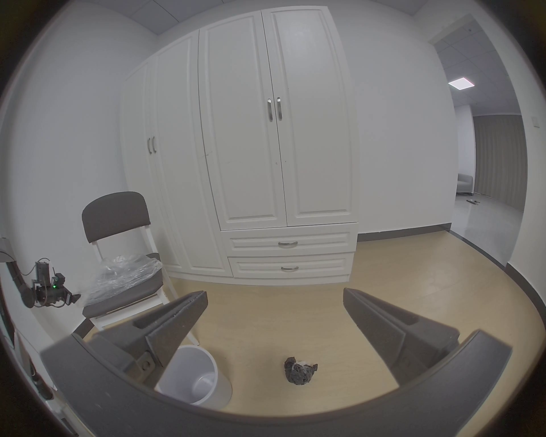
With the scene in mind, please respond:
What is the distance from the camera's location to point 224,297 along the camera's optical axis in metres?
0.908

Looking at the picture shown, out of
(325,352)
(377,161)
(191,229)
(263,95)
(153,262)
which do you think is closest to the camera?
(153,262)

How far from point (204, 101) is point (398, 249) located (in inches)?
73.19

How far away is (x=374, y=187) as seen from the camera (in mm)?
1167

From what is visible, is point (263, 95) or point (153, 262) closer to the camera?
point (153, 262)

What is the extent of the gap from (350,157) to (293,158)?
0.283m

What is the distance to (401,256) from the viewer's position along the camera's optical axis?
100.9cm

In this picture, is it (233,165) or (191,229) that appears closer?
(233,165)

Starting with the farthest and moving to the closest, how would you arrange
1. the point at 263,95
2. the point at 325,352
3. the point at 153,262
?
the point at 263,95 → the point at 325,352 → the point at 153,262

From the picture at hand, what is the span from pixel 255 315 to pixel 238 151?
904 millimetres

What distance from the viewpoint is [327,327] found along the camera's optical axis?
62.9 cm

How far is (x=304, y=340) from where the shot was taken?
0.580 meters

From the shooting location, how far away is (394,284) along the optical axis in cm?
77.1

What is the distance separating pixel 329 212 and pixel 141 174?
1.261 meters

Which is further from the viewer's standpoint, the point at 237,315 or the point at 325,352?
the point at 237,315

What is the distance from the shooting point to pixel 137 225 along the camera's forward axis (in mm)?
617

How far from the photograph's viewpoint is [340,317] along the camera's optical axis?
0.665m

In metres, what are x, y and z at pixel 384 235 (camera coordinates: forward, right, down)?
(1.305, 1.154, 0.167)

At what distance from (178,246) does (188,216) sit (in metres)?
0.289

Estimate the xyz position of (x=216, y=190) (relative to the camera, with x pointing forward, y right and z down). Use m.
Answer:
(0.781, -0.316, -0.161)

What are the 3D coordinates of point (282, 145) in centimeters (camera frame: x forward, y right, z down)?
(66.6, 4.4, -35.6)

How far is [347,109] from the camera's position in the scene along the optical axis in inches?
22.14

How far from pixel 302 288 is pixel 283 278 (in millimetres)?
151
